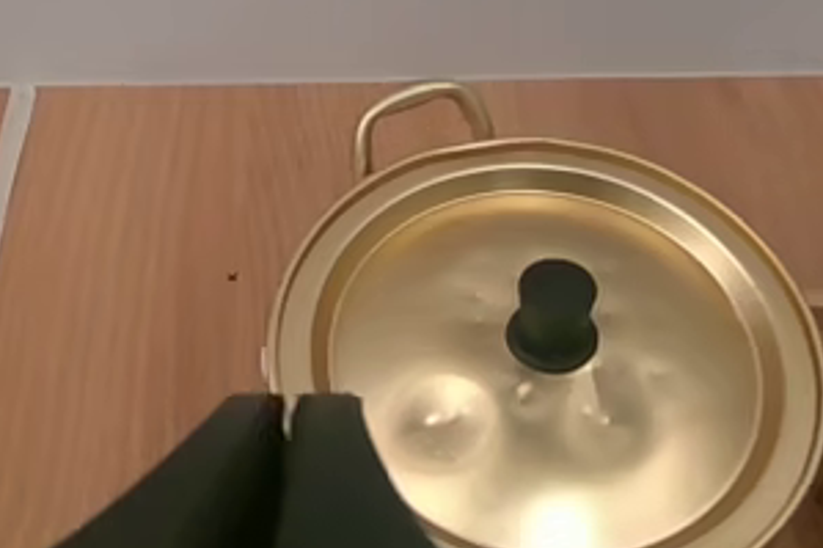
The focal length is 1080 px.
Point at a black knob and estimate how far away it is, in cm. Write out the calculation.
Position in the image: (551, 315)
Endpoints: (543, 376), (569, 263)
Apparent span = sqrt((569 - 543)^2 + (376 - 263)^2) = 116 px
True span: about 3.4 cm
Depth = focal length * true span / apparent span = 1080 * 3.4 / 116 = 31.7 cm
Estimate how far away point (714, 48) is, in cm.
51.1
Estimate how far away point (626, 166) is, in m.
0.38
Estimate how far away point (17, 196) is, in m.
0.46
